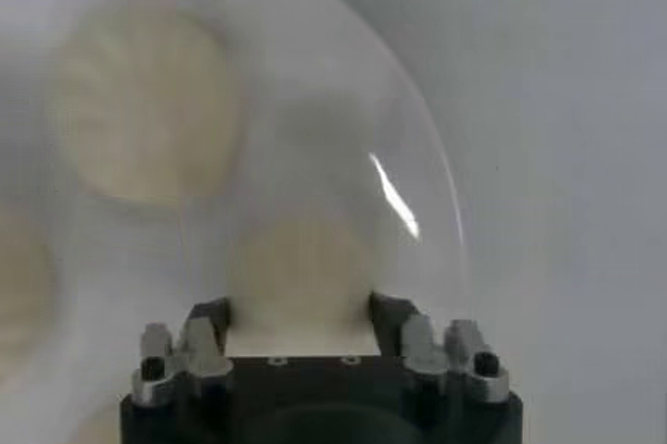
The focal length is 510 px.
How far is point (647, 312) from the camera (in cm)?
33.7
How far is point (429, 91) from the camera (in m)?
0.277
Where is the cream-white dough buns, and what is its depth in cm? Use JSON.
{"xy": [146, 99], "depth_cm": 22.4}
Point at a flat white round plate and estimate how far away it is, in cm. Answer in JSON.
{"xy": [406, 163], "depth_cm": 25.2}
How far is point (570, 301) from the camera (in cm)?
31.4
